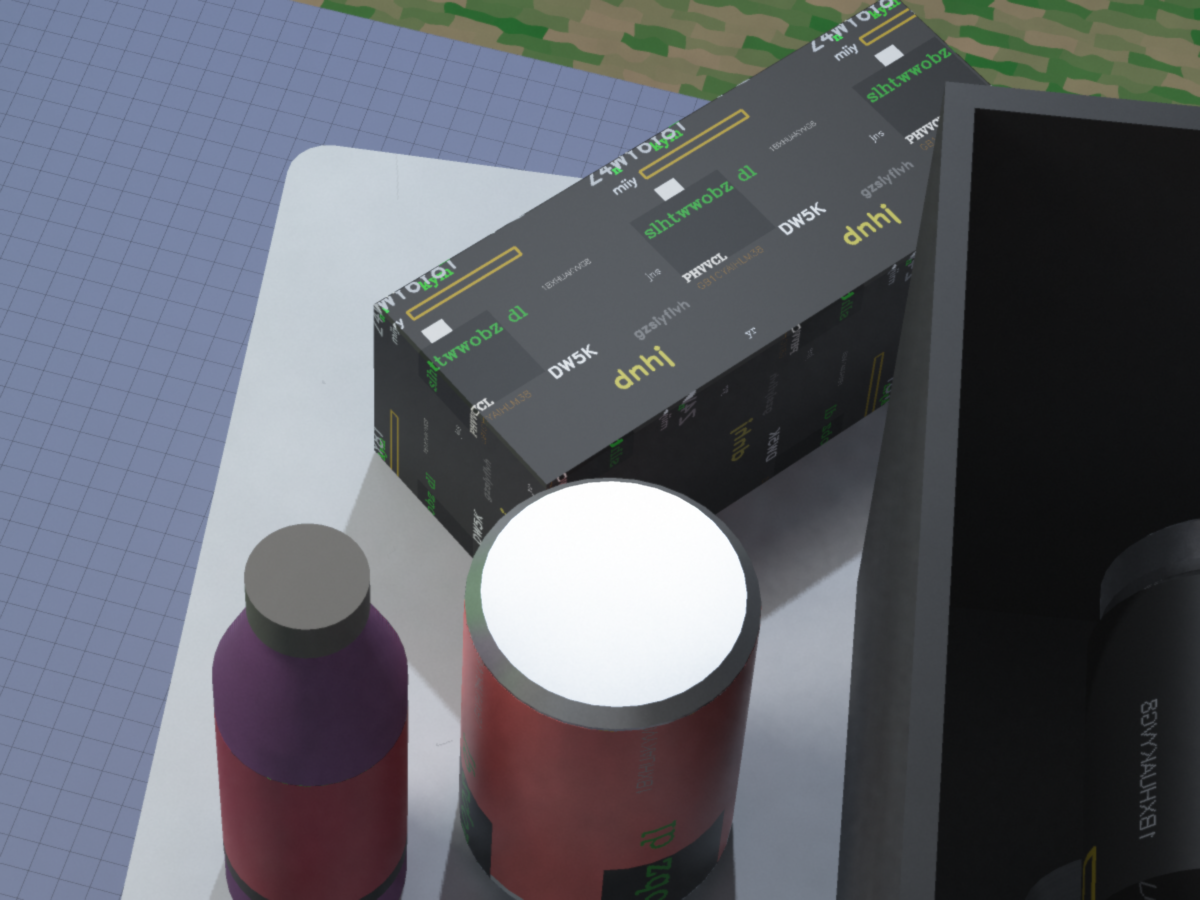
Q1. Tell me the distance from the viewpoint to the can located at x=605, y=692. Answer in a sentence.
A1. From the viewpoint of this photo, the can located at x=605, y=692 is 98.3 centimeters away.

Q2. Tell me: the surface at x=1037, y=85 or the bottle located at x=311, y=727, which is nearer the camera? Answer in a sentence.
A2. Between the surface at x=1037, y=85 and the bottle located at x=311, y=727, the lens is nearest to the bottle located at x=311, y=727.

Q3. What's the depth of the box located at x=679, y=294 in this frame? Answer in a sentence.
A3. The estimated depth of the box located at x=679, y=294 from the camera is 110.0 centimeters.

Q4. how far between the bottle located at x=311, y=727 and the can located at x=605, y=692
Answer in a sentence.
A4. The bottle located at x=311, y=727 and the can located at x=605, y=692 sit about 7.2 centimeters from each other.

